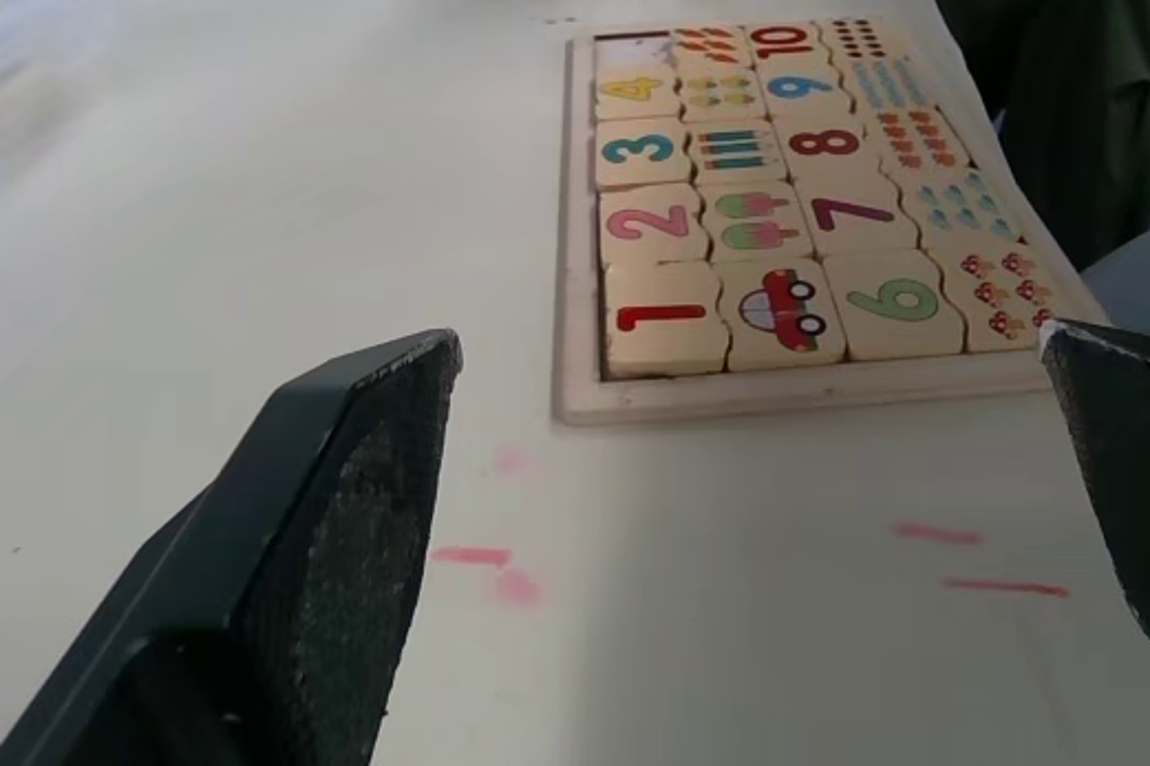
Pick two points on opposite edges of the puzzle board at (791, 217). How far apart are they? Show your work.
Physical size ≈ 13.0 cm
Opposite edges: (564, 228), (1027, 206)
Size in pixels = √((1027 - 564)² + (228 - 206)²) = 464 px
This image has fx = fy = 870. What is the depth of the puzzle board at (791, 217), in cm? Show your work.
Distance from the camera = focal length · physical size / size in pixels = 870 · 13.0 / 464 = 24.4 cm
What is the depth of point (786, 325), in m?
0.205
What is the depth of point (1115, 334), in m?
0.094
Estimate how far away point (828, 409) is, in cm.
19.1
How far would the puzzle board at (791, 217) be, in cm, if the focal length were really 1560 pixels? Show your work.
Distance from the camera = focal length · physical size / size in pixels = 1560 · 13.0 / 464 = 43.7 cm
